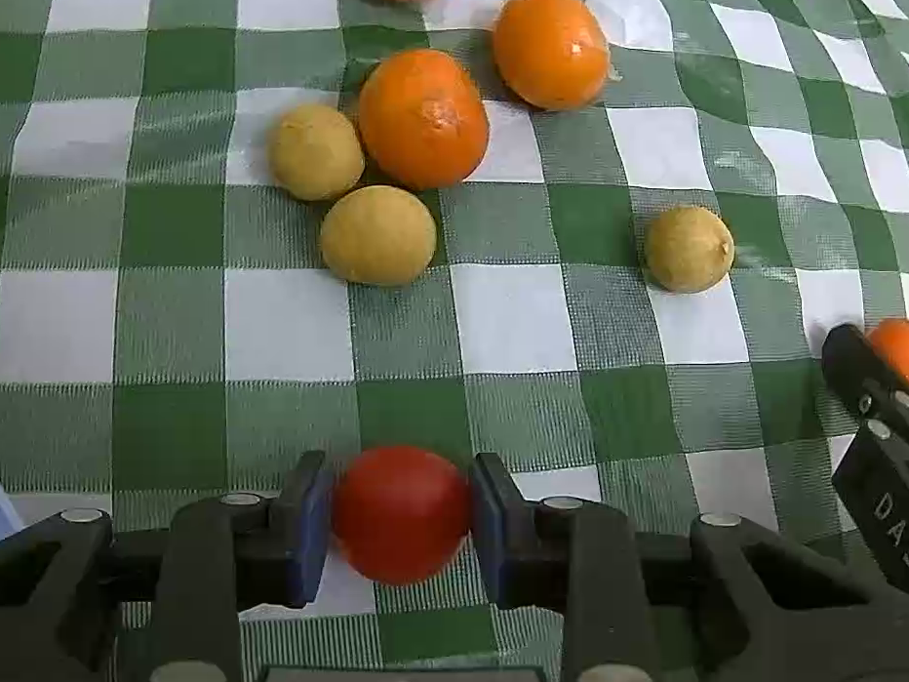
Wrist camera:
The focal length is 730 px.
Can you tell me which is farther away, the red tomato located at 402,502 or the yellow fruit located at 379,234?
the yellow fruit
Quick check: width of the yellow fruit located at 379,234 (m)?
0.029 m
